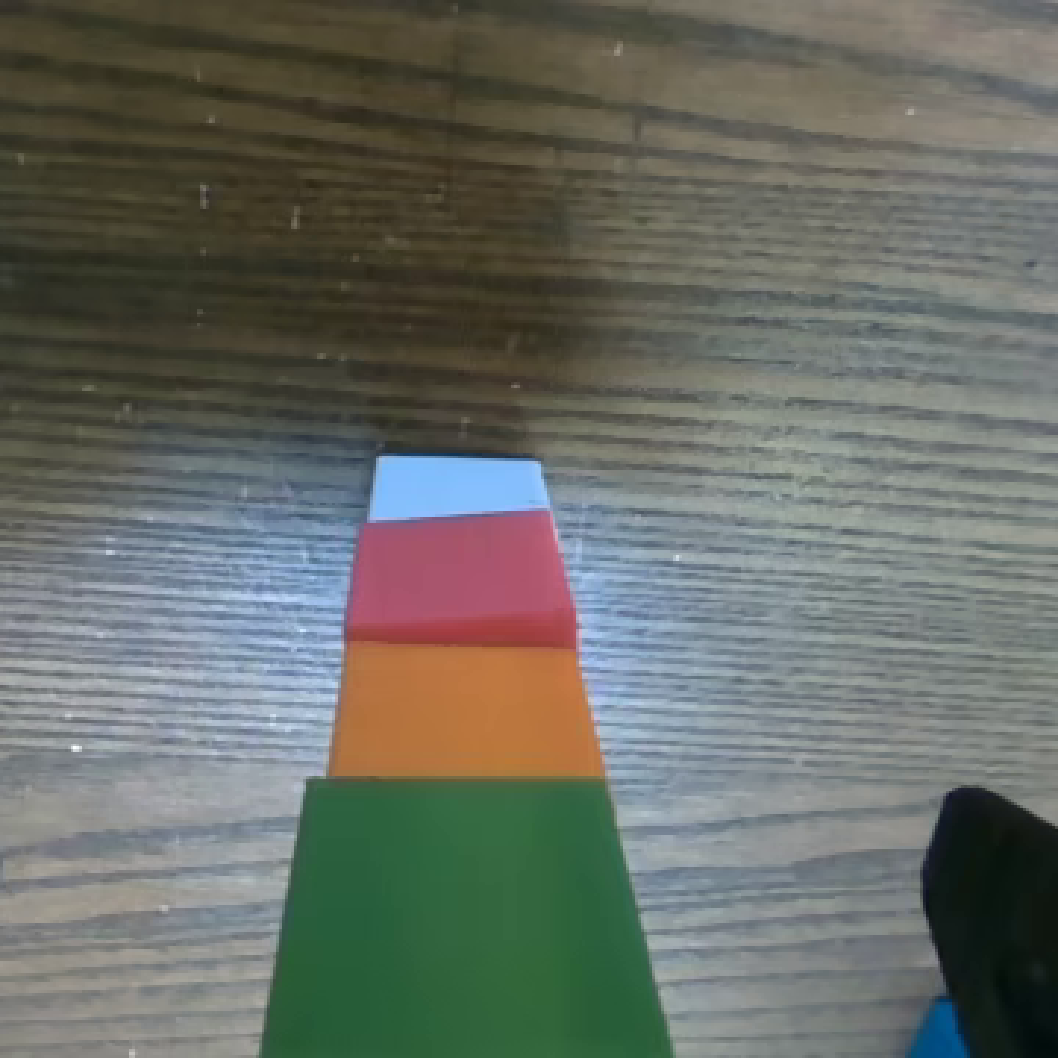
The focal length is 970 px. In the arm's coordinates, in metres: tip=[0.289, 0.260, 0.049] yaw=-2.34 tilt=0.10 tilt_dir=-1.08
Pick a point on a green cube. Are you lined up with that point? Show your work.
Green cube: pixel (459, 912)
Going straight down, the gripper lands at: (450, 568)
Error right in the image ≈ 0.000 m
Error up in the image ≈ 0.011 m (as if seen from straight overhead; perspective puts the point's pixel below the landing spot)
Image right, in the arm's axes = (cos(yaw), sin(yaw)) = (cos(-2.34), sin(-2.34)) = (-0.696, -0.718)
Image up, in the arm's axes = (-sin(yaw), cos(yaw)) = (0.718, -0.696)
Move = error right × image right + error up × image up = 0.000 × (-0.696, -0.718) + 0.011 × (0.718, -0.696) = (0.008, -0.008) m
New position = tip + move = (0.289, 0.260) + (0.008, -0.008) = (0.297, 0.252) m
Distance to move = √(0.008² + (-0.008)²) = 0.011 m
Lined up (within 0.02 m)? 0.011 < 0.02, so yes
